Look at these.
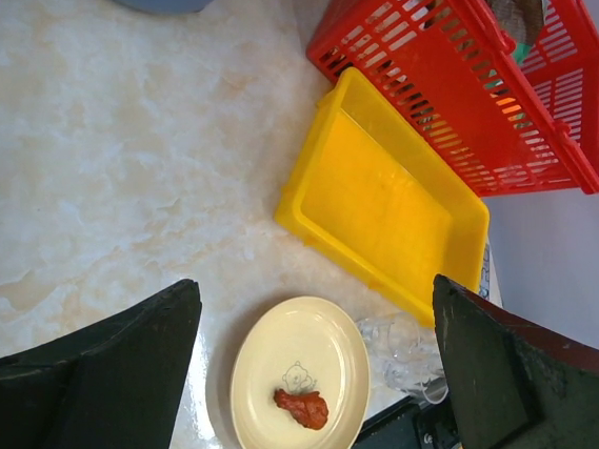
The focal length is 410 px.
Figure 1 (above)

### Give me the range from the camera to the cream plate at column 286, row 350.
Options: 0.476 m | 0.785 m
0.476 m

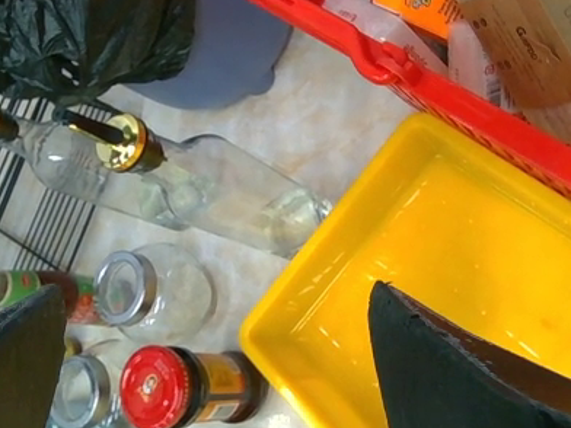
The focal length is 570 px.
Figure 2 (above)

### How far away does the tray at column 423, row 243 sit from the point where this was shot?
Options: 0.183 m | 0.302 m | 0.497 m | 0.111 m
0.497 m

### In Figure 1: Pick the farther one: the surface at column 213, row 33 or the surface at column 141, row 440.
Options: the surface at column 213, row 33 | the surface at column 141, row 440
the surface at column 213, row 33

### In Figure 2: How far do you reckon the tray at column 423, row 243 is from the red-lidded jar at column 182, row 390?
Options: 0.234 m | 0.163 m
0.234 m

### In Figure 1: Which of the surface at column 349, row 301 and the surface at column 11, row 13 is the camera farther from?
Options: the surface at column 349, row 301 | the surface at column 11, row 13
the surface at column 349, row 301

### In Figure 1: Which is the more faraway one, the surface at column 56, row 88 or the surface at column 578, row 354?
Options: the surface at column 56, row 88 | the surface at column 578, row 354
the surface at column 56, row 88

